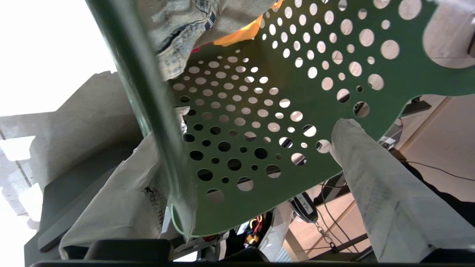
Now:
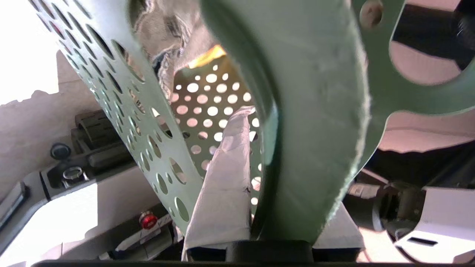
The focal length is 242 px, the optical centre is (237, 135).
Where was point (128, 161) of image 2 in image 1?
hidden
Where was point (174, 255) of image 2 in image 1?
out of view
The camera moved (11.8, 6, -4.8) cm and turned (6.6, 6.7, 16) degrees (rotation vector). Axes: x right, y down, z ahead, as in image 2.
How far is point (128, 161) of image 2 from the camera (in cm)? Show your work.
Match in image 1: hidden, so can't triangulate
Depth ≈ 35.2 cm
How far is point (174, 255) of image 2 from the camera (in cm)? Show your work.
Match in image 1: out of view, so can't triangulate
Depth ≈ 43.8 cm
